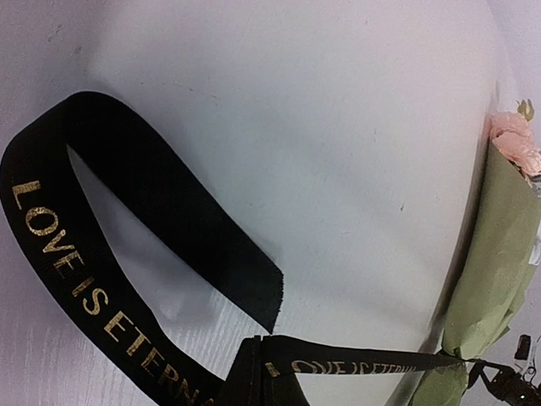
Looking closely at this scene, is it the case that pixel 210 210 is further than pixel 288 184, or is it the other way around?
pixel 288 184

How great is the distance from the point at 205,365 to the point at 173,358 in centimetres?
3.7

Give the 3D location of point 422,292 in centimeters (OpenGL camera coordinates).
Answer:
(14.5, -8.5, -24.4)

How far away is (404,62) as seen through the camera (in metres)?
0.166

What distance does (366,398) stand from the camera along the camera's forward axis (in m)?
0.235

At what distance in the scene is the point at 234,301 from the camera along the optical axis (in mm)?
123

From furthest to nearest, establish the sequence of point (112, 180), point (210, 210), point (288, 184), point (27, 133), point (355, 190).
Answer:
point (355, 190) > point (288, 184) > point (210, 210) > point (112, 180) > point (27, 133)

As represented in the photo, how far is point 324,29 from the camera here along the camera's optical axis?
125 millimetres

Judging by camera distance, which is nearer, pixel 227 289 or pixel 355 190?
pixel 227 289

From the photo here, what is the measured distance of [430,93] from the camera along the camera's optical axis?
191 mm

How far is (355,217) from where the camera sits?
161 mm

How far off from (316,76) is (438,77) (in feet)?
0.462

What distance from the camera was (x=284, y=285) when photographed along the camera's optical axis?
14.1 cm

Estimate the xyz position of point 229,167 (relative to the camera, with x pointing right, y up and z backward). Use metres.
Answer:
(-0.016, 0.014, -0.113)

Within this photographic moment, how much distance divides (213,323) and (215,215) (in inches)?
1.98

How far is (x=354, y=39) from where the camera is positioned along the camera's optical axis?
0.137m

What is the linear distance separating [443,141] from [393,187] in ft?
0.281

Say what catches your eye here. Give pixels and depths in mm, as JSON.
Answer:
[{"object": "black ribbon", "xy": [61, 256], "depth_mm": 72}]
